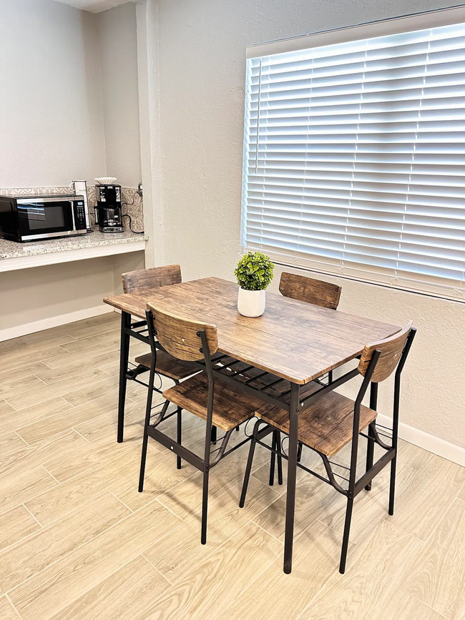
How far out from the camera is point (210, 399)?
1724 millimetres

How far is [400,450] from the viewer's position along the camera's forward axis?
8.20 ft

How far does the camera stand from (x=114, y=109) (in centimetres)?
401

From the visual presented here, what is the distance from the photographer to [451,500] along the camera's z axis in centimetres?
212

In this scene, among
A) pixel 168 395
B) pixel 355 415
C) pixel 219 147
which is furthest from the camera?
pixel 219 147

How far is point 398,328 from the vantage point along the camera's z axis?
1.96 m

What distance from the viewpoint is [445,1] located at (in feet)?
6.66

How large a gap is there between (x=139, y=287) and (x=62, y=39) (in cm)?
263

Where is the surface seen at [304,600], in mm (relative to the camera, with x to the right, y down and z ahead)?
(260, 1052, 1597)

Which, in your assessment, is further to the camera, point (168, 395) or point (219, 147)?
point (219, 147)

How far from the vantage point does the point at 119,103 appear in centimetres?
395

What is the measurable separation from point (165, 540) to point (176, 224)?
2.53 metres

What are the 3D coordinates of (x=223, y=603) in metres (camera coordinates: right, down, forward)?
(-0.03, 1.05, 1.58)

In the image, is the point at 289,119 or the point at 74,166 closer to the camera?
the point at 289,119

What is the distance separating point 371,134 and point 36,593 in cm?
261

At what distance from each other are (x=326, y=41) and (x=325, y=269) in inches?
51.0

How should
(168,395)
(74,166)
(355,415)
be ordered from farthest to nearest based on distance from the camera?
(74,166)
(168,395)
(355,415)

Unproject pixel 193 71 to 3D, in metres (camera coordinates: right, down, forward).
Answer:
(-0.29, -1.77, 3.27)

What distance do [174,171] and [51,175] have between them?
1.15 meters

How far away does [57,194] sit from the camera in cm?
384

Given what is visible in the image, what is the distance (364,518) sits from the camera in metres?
1.98

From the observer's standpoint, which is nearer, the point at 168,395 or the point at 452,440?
the point at 168,395

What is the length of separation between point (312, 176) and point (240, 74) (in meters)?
0.92
